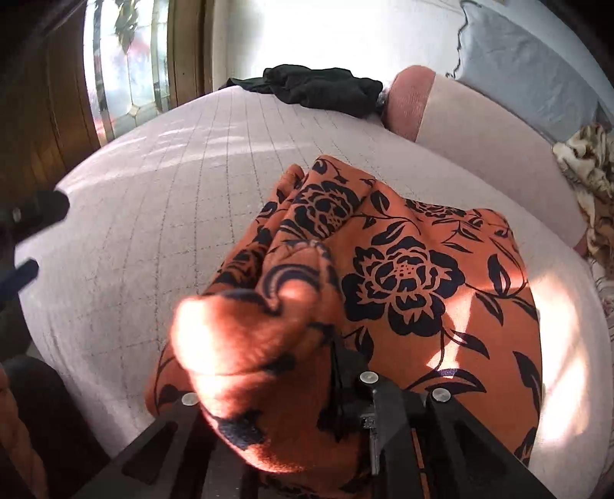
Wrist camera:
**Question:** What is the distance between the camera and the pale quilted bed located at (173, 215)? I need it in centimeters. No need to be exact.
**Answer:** 20 cm

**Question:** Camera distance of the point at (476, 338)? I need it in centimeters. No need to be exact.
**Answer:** 11 cm

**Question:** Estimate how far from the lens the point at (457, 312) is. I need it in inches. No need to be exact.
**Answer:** 5 in

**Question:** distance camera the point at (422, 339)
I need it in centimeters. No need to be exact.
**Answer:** 11 cm

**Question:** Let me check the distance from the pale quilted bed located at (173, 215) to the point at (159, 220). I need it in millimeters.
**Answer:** 15 mm

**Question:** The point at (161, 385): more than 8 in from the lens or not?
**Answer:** no

